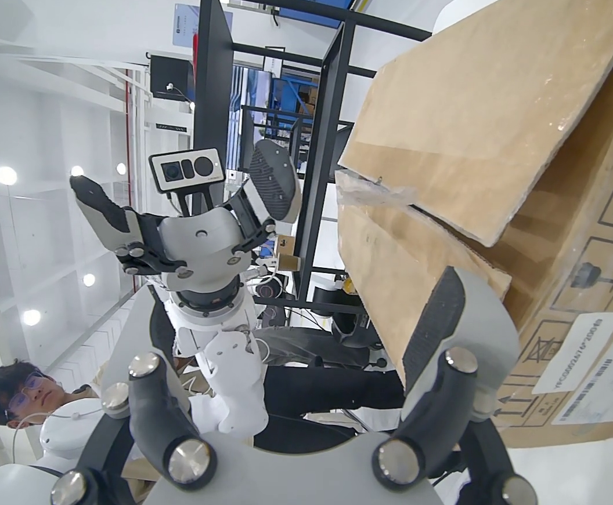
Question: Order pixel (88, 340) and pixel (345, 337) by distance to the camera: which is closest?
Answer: pixel (345, 337)

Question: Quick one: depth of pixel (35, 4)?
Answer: 2.81 m

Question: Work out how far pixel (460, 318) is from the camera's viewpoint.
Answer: 0.08 m

